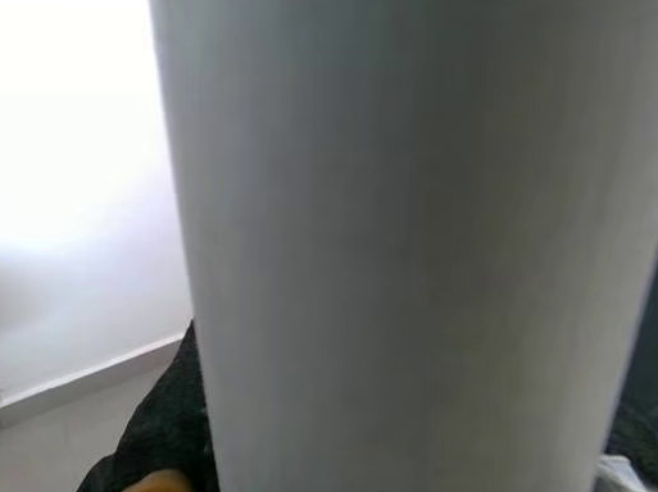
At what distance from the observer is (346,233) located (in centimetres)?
5.1

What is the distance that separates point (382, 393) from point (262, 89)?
1.34 inches

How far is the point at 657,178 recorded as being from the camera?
5.2cm

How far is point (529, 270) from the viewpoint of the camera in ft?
0.17

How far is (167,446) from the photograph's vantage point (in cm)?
6.7

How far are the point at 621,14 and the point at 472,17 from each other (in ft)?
0.04

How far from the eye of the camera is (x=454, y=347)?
0.05 meters

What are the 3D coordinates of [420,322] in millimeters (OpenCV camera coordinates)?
(9, 8, 53)

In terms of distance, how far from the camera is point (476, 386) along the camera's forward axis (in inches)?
2.18

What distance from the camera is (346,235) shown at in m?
0.05

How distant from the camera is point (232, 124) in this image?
0.173ft

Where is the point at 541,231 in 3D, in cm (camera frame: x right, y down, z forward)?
(2.0, -0.1, 4.9)

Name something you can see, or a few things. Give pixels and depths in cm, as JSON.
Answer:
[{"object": "leg", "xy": [422, 242], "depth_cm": 5.0}]

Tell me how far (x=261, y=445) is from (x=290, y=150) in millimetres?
37

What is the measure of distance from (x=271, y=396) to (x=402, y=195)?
29mm
